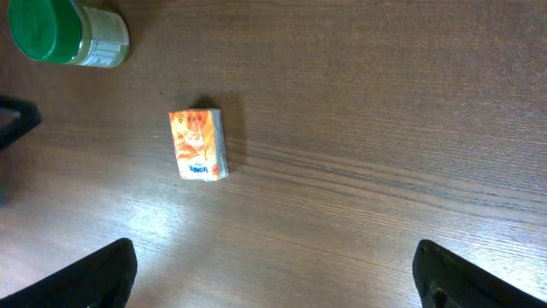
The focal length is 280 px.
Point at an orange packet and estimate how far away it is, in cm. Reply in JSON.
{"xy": [197, 123], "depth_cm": 28.3}
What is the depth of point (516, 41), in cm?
20.4
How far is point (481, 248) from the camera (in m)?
0.239
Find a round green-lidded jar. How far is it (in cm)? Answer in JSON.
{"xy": [67, 32], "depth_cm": 25.6}
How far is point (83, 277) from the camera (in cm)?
7.1
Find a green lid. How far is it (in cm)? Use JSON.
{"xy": [44, 20], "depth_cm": 25.1}
